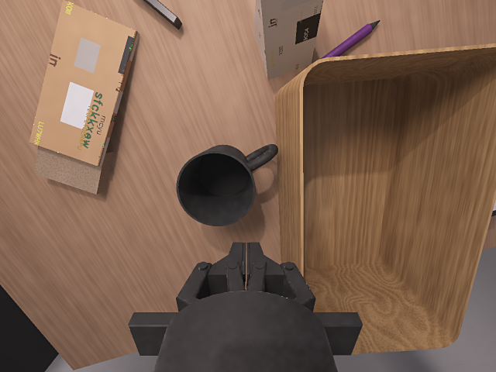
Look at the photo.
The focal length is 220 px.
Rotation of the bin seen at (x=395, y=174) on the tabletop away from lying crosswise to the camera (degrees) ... 86°
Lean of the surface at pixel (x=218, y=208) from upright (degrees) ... 3°
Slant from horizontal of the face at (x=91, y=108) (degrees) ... 8°
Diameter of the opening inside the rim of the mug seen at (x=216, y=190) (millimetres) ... 74 millimetres
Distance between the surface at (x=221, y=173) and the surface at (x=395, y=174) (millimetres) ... 222 millimetres
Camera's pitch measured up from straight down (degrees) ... 17°
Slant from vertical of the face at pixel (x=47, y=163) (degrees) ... 90°
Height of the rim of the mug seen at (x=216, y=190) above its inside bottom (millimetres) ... 75 millimetres
